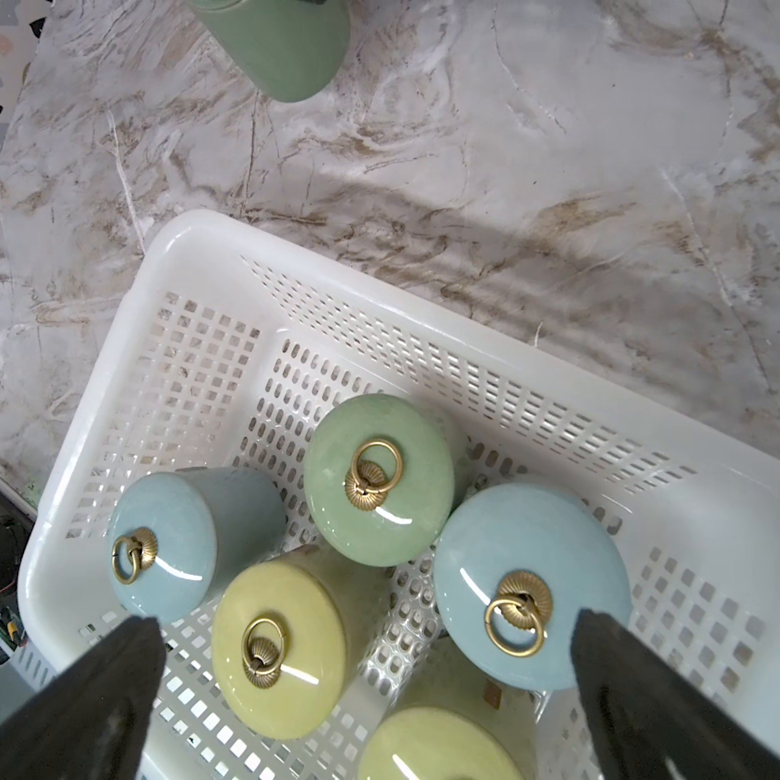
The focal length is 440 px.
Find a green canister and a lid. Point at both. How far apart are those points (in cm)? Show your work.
Green canister: at (459, 727), depth ≈ 19.2 cm
Lid: at (524, 540), depth ≈ 18.6 cm
Offset across the image ≈ 8.3 cm
Depth offset = 19.2 - 18.6 = 0.6 cm
Total distance = √(offset across the image² + depth offset²) = √(8.3² + 0.6²) = 8.3 cm
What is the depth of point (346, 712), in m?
0.283
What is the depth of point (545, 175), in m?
0.290
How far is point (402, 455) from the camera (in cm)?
20.6
